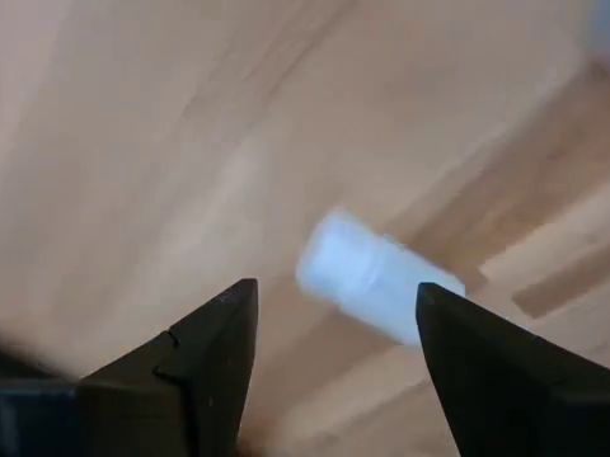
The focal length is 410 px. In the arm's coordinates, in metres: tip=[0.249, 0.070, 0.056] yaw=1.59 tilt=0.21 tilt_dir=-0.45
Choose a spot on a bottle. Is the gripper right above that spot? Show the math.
Bottle: pixel (372, 278)
Where the gripper would land: (347, 181)
Offset right in the image ~ 0.013 m
Offset up in the image ~ -0.041 m
Image right, in the arm's axes = (cos(yaw), sin(yaw)) = (cos(1.59), sin(1.59)) = (-0.019, 1.000)
Image up, in the arm's axes = (-sin(yaw), cos(yaw)) = (-1.000, -0.019)
Move = offset right * image right + offset up * image up = 0.013 * (-0.019, 1.000) + (-0.041) * (-1.000, -0.019) = (0.041, 0.014) m
New position = tip + move = (0.249, 0.070) + (0.041, 0.014) = (0.290, 0.084) m
Distance to move = sqrt(0.041**2 + 0.014**2) = 0.043 m
Lined up (within 0.02 m)? 0.043 >= 0.02, so no
